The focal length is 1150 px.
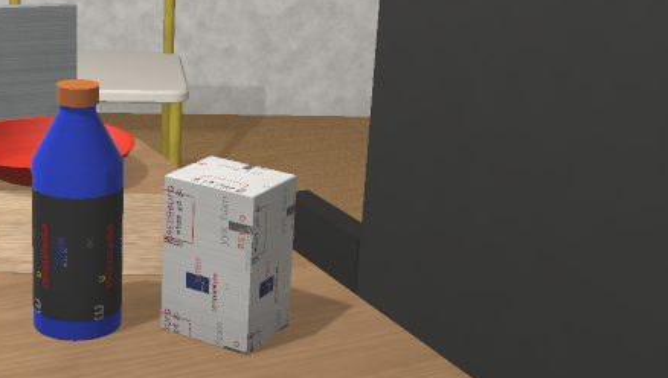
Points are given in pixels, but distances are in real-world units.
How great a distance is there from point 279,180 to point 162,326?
0.474 ft

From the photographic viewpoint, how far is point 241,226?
796 millimetres

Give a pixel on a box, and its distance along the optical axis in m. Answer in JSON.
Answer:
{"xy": [228, 252], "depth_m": 0.807}

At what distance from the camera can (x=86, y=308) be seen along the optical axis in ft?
2.69

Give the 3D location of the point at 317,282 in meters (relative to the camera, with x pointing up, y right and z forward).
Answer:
(-0.078, -0.014, 0.958)

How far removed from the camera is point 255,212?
2.594ft

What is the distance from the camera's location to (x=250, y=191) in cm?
79.5

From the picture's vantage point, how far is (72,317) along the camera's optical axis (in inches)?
32.22

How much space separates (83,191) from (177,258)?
0.09 m

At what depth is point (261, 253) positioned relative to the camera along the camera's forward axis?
81.1cm

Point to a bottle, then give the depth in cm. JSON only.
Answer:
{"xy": [77, 221], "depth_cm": 79.5}

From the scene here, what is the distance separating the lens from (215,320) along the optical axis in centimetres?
82.8

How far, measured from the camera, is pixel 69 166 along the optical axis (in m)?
0.78

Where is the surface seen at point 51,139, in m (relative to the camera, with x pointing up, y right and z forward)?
(0.035, -0.198, 0.793)
